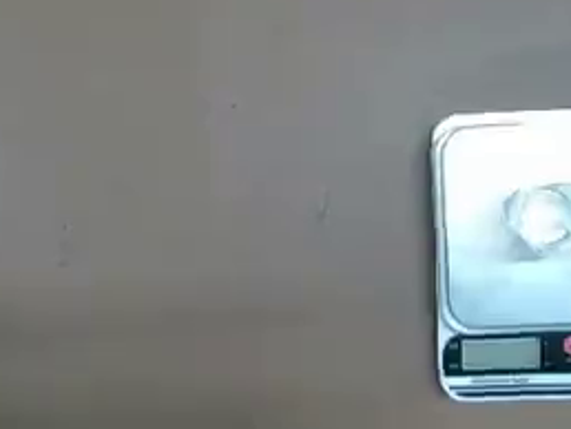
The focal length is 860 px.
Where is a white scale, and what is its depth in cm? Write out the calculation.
Position in the image: (541, 191)
Opposite edges: (537, 113), (546, 395)
Span in pixels = √((546 - 537)² + (395 - 113)²) = 282 px
Actual span ≈ 20.0 cm
Depth = focal length × actual span / span in pixels = 860 × 20.0 / 282 = 61.0 cm
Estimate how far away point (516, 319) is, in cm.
59.9
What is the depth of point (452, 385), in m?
0.617
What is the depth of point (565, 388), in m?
0.610
